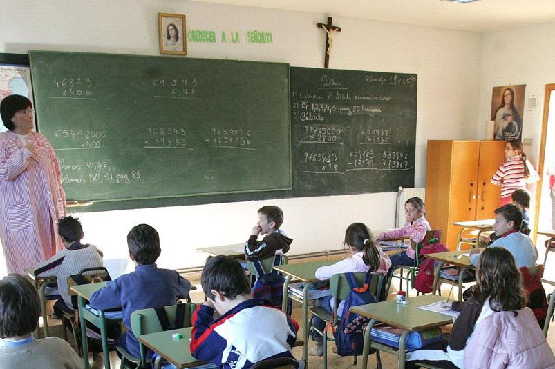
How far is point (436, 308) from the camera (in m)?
3.174
